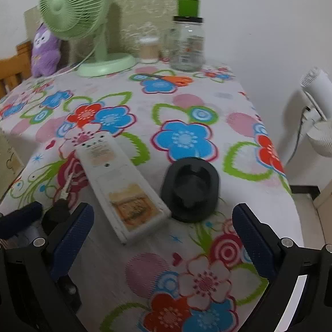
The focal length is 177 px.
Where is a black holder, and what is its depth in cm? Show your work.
Pixel: (190, 188)
Edge pixels: (160, 187), (218, 192)
Apparent span = √((218 − 160)² + (192 − 187)²) = 58 px
Physical span ≈ 5.4 cm
Depth = focal length × physical span / apparent span = 177 × 5.4 / 58 = 16.5 cm
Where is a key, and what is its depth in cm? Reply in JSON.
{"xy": [58, 211], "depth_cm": 13.8}
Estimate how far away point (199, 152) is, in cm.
20.2
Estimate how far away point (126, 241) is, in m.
0.116
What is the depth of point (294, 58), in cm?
41.7
